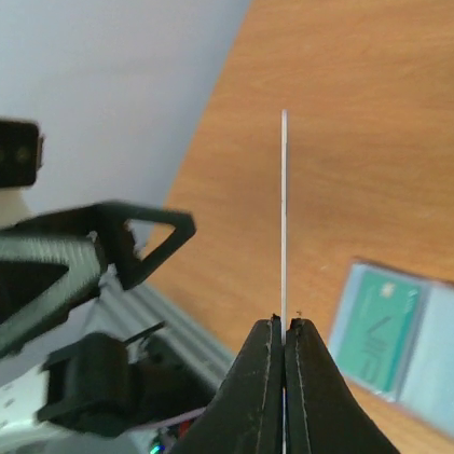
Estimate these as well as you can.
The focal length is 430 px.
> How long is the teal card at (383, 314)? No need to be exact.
9 centimetres
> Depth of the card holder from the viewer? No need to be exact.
31 centimetres
